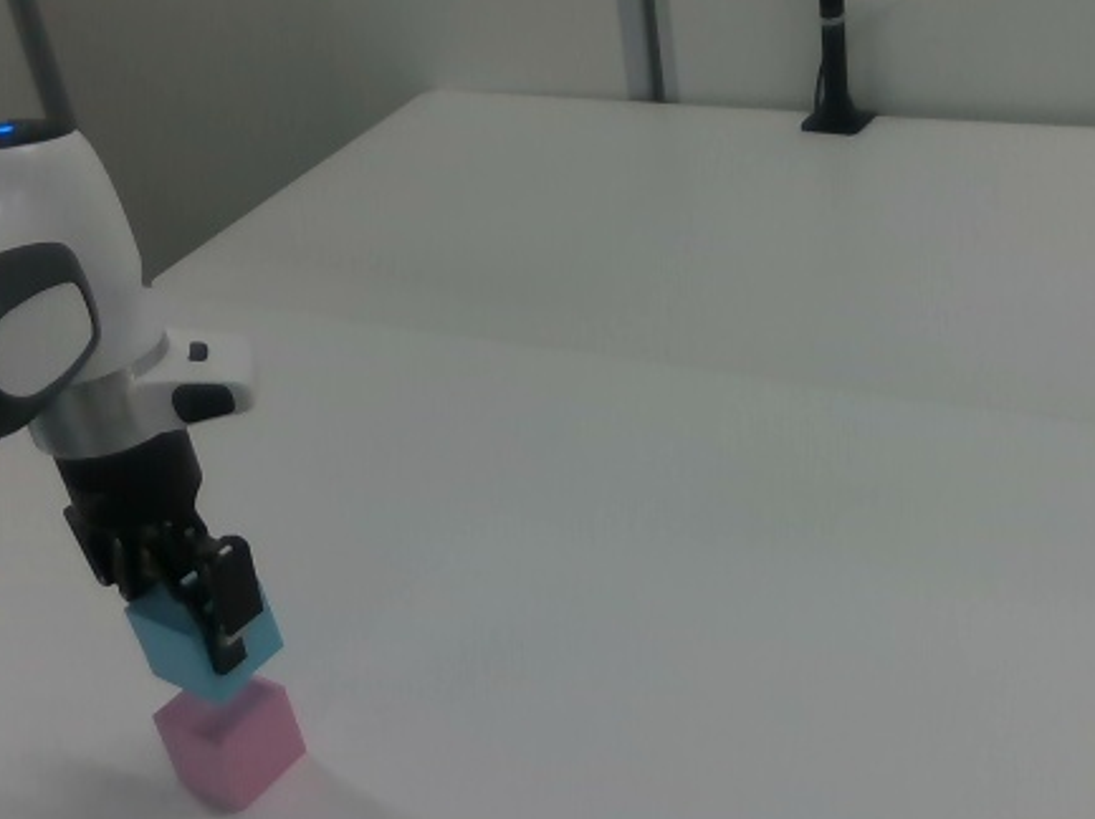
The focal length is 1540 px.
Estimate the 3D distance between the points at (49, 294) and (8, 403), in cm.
5.7
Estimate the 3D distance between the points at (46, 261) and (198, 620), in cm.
26.0
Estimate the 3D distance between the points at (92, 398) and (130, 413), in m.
0.023
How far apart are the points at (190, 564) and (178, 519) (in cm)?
3.9
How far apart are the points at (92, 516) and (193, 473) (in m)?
0.062
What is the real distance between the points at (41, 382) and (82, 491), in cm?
13.4
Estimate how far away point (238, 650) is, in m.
0.951
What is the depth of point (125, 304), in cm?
83.1
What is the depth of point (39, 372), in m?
0.756
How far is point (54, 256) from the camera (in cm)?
76.9
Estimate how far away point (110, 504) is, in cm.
87.4
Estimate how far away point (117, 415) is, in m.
0.842
